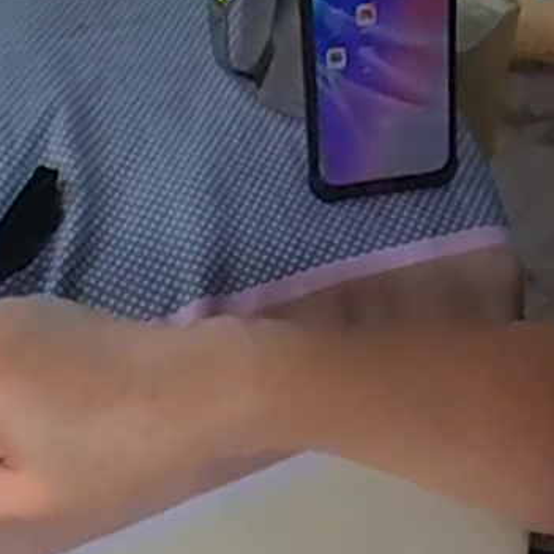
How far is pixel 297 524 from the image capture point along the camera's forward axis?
332mm

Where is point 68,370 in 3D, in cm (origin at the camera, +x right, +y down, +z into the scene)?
(-6.1, 2.7, 27.2)

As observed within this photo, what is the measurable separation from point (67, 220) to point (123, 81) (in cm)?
11.3

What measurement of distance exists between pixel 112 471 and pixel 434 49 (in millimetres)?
284

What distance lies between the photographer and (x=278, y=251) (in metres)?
0.441

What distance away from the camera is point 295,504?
1.094 ft

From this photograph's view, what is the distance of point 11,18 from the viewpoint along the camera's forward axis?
54.9cm

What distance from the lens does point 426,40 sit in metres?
0.460

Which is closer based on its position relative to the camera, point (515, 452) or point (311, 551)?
point (311, 551)

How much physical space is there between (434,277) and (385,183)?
0.068 meters

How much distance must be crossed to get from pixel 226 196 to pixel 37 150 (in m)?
0.098

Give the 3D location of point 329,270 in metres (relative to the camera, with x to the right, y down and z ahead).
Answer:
(0.024, -0.003, 0.438)

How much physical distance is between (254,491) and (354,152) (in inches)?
7.81

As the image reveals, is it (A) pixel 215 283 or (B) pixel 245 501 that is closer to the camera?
(B) pixel 245 501

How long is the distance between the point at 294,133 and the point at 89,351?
0.256m

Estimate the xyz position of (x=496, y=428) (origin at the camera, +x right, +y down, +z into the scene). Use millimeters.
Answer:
(85, 59, 367)

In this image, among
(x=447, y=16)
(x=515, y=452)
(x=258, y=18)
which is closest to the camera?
(x=515, y=452)

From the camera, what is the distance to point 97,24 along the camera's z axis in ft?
1.824

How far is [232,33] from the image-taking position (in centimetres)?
51.7

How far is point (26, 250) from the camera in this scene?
421 millimetres

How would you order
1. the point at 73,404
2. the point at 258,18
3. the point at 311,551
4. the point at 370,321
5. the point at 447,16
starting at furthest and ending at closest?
1. the point at 258,18
2. the point at 447,16
3. the point at 370,321
4. the point at 311,551
5. the point at 73,404

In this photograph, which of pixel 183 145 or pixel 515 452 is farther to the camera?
pixel 183 145

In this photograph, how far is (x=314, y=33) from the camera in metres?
0.445
